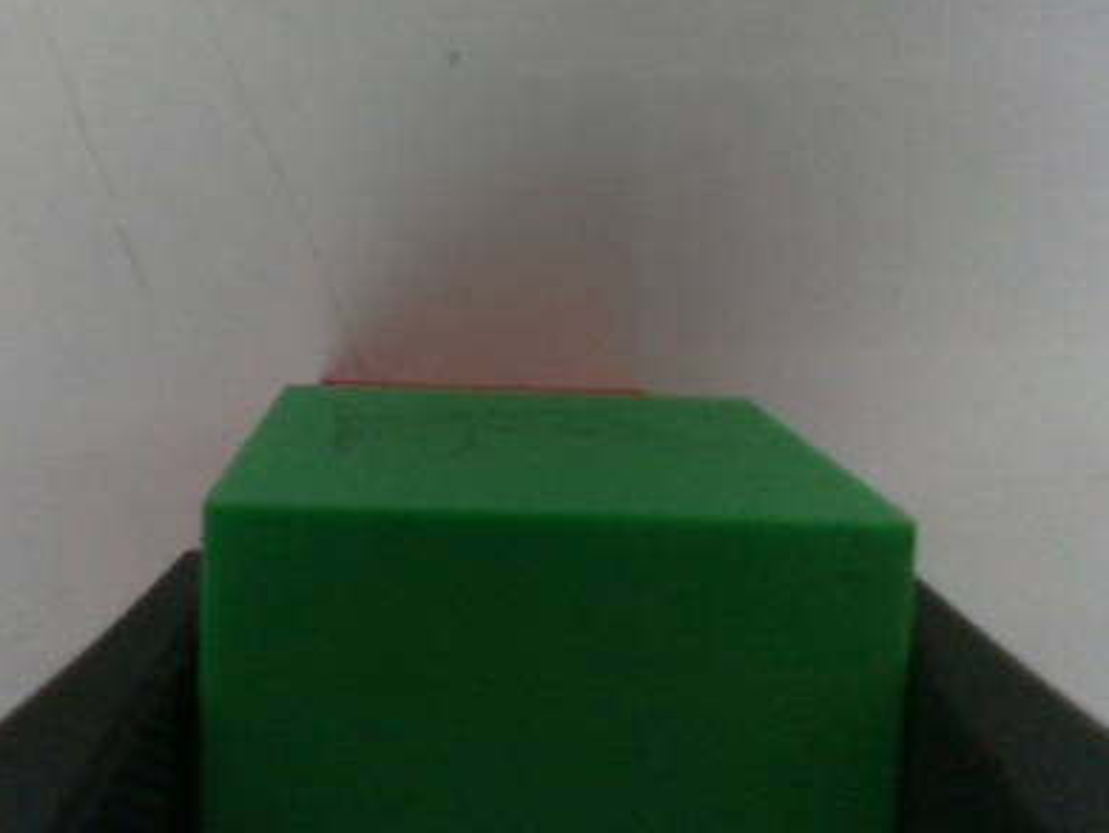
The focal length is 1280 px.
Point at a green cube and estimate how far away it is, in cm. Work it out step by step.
Pixel: (558, 592)
Opposite edges: (203, 609), (908, 609)
Apparent size = 908 - 203 = 705 px
Real size ≈ 5.4 cm
Distance = focal length · real size / apparent size = 1280 · 5.4 / 705 = 9.8 cm
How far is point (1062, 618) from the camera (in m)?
0.201
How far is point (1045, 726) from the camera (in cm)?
8.6
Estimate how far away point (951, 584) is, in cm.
20.0
